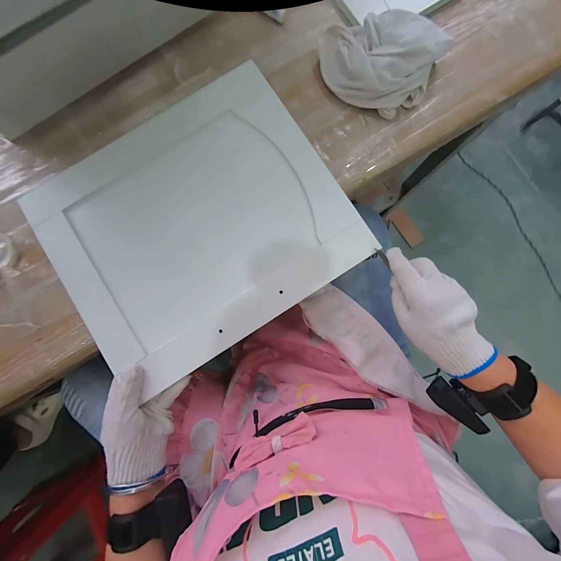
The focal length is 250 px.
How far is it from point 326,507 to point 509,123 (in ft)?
5.418

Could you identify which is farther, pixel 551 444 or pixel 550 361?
pixel 550 361

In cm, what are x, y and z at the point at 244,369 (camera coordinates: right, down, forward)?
(-6.9, 17.3, 49.2)

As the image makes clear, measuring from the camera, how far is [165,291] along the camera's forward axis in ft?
1.170

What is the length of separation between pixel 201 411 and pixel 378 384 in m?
0.292

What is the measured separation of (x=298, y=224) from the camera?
1.160 ft

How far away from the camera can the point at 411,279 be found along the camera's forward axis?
0.286m

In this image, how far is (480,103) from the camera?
0.372 meters

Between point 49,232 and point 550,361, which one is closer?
point 49,232

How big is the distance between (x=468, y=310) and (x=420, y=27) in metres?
0.363

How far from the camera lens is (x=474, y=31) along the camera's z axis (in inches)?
14.79

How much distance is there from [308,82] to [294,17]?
0.114 metres

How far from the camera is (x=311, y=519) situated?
0.188m

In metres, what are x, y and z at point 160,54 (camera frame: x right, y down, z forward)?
(-0.185, -0.349, 0.392)

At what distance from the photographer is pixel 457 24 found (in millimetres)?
382

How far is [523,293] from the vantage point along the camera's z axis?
3.583 ft

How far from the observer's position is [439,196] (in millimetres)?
1147

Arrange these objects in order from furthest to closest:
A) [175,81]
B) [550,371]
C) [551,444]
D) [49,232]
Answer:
[550,371] → [175,81] → [49,232] → [551,444]

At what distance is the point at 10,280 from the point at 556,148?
6.158 ft

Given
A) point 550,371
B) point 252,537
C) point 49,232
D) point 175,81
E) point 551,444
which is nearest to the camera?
point 252,537

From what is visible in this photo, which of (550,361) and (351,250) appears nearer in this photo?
(351,250)

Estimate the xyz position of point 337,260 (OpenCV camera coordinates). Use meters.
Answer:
(0.078, -0.027, 0.344)

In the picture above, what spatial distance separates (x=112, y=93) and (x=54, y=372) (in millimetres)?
415
